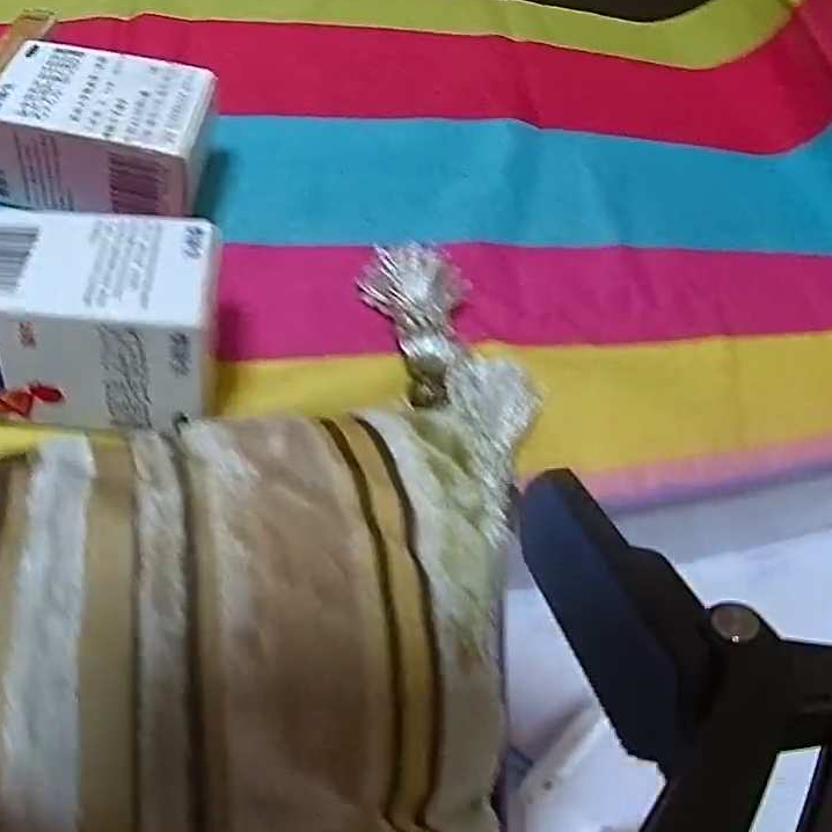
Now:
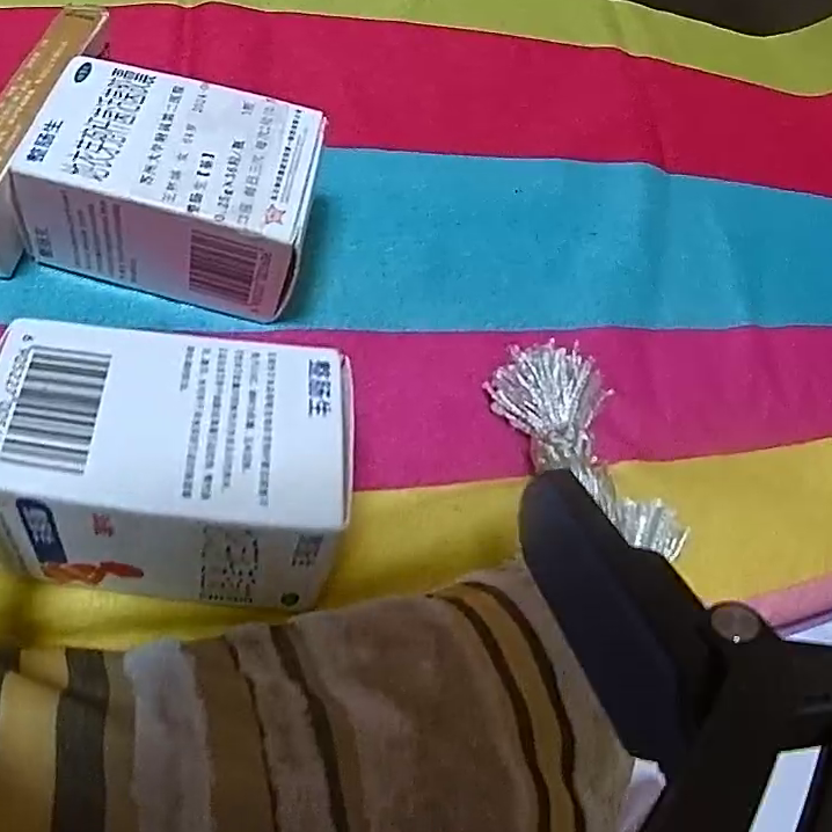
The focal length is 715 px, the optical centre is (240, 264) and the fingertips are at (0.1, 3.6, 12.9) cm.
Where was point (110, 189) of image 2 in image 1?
[48, 125]
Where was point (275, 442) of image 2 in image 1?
[156, 273]
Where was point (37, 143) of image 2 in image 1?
out of view
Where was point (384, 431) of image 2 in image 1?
[267, 312]
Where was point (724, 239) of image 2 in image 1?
[595, 178]
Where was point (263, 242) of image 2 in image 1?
[160, 157]
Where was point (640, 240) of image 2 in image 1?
[508, 178]
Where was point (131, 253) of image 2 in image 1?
[66, 182]
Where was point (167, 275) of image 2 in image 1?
[94, 198]
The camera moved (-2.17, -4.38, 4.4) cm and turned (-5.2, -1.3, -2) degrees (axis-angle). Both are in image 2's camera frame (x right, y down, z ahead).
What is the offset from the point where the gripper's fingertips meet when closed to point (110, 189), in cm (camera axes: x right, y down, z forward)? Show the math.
In image 1: (48, 125)
Lens distortion: small
Corrected for the turn = (48, 125) rotated by (5.2, 1.3, 2) degrees = (67, 51)
Shift in y = 51 - 189 = -138 px
Pixels from centre = 51 - 264 = -213 px
Depth = (focal length × move down - pixels from centre × move ahead) / shift = (715 × (-4.38) - (-213) × 4.4) / (-138) = (-3131.7 - (-937.2)) / (-138) = -2194.5 / (-138) = 15.9 cm
Right of the camera = (x - centre x) × depth / focal length = (110 - 240) × 15.9 / 715 = -2.9 cm
Down from the camera = (y - centre y) × depth / focal length = (189 - 264) × 15.9 / 715 = -1.7 cm
Offset = (right, down, depth) - fingertips = (-2.9, -1.7, 15.9) - (0.1, 3.6, 12.9) = (-3.0, -5.3, 3.0) cm
Is that point where the fingertips would close? no
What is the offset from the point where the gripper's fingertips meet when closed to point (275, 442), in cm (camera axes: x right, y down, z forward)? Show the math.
In image 1: (156, 273)
Lens distortion: small
Corrected for the turn = (156, 273) rotated by (5.2, 1.3, 2) degrees = (173, 205)
Shift in y = 205 - 442 = -237 px
Pixels from centre = 205 - 264 = -59 px
Depth = (focal length × move down - pixels from centre × move ahead) / shift = (715 × (-4.38) - (-59) × 4.4) / (-237) = (-3131.7 - (-259.6)) / (-237) = -2872.1 / (-237) = 12.1 cm
Right of the camera = (x - centre x) × depth / focal length = (275 - 240) × 12.1 / 715 = 0.6 cm
Down from the camera = (y - centre y) × depth / focal length = (442 - 264) × 12.1 / 715 = 3.0 cm
Offset = (right, down, depth) - fingertips = (0.6, 3.0, 12.1) - (0.1, 3.6, 12.9) = (0.5, -0.6, -0.8) cm
Is that point where the fingertips would close? yes
